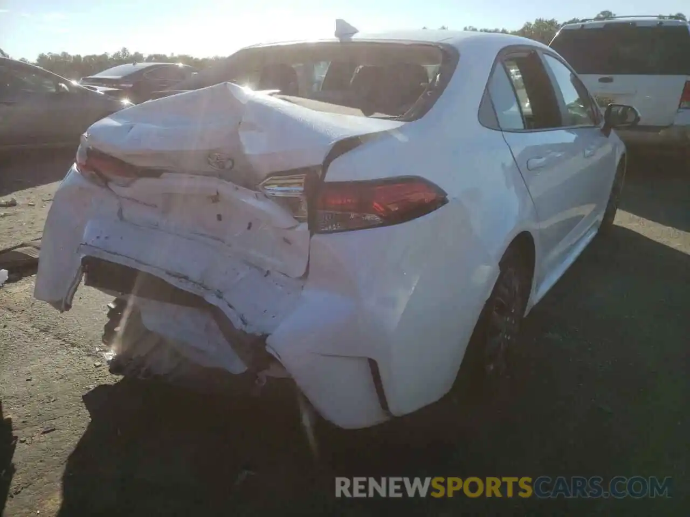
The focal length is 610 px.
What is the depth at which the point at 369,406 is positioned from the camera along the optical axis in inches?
84.0

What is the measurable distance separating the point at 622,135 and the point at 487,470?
6692 mm

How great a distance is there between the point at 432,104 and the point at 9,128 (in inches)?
322

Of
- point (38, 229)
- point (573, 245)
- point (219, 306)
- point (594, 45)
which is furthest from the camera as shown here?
point (594, 45)

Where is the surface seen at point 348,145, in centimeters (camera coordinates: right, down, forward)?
(1, -38, 207)

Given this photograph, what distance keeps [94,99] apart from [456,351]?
364 inches

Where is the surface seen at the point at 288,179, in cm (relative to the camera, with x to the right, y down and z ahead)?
(-19, -27, 209)

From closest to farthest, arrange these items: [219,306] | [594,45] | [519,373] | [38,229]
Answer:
[219,306] < [519,373] < [38,229] < [594,45]

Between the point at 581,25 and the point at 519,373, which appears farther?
the point at 581,25

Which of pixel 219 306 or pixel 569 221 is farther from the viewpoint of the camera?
pixel 569 221

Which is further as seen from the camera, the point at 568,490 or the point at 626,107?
the point at 626,107

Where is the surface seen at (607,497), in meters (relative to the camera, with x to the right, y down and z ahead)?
(1.01, 0.92, 2.35)

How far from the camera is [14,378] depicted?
306 cm

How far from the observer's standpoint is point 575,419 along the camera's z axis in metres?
2.83

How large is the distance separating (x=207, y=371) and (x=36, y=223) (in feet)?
13.8

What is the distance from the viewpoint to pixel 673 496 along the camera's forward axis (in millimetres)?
2348

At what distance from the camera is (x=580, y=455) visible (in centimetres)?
257

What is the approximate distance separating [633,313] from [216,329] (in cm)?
288

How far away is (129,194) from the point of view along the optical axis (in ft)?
8.18

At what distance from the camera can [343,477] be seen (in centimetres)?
243

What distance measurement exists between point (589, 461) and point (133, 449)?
74.6 inches

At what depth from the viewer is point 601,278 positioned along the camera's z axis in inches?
182

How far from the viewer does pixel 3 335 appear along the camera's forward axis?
11.6 feet
